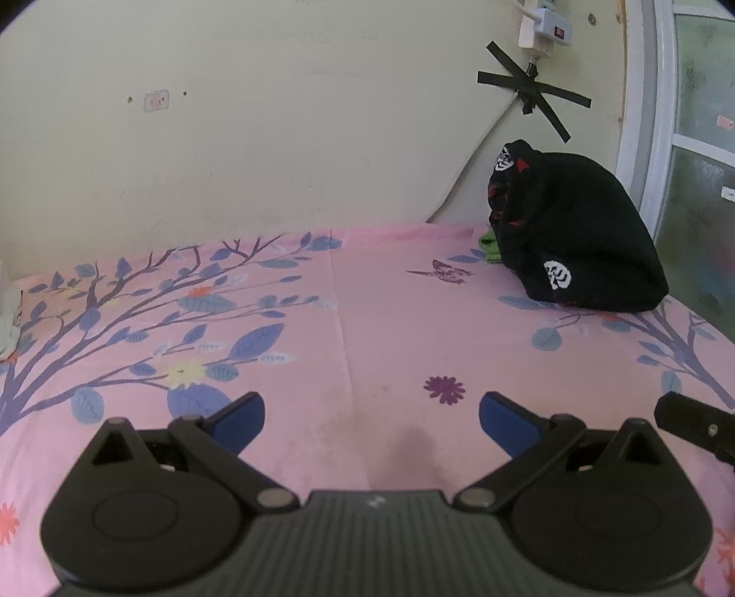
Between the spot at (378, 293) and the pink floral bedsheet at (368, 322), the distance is 6 centimeters.
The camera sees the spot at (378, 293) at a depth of 36 centimeters.
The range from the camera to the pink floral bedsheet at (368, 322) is 31 centimeters.
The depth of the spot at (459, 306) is 34 centimeters.
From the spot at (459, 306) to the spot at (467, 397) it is 13 centimeters.
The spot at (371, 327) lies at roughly 30 centimeters from the camera.
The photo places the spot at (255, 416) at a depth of 13 centimeters.
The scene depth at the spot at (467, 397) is 23 centimeters.
